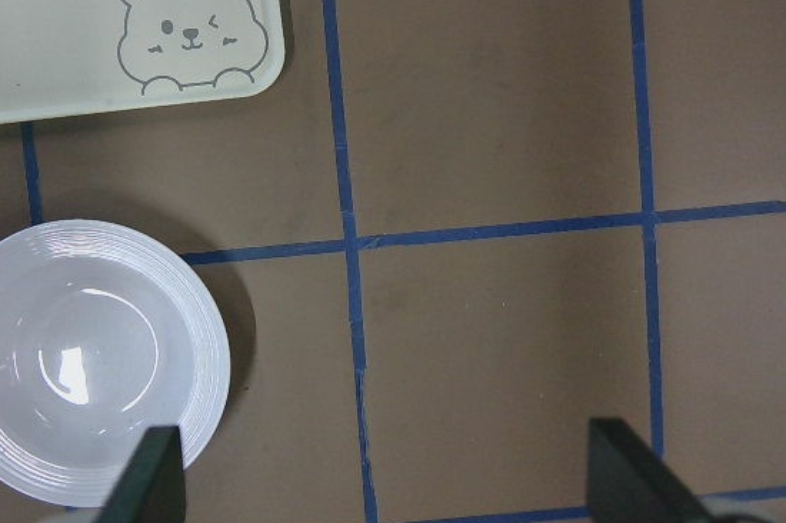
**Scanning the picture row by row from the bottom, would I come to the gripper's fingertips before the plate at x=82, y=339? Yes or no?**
Yes

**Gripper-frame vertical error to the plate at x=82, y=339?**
Down 9.6 centimetres

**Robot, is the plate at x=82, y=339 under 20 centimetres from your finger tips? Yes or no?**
No

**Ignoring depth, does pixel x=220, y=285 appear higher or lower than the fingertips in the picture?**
Higher

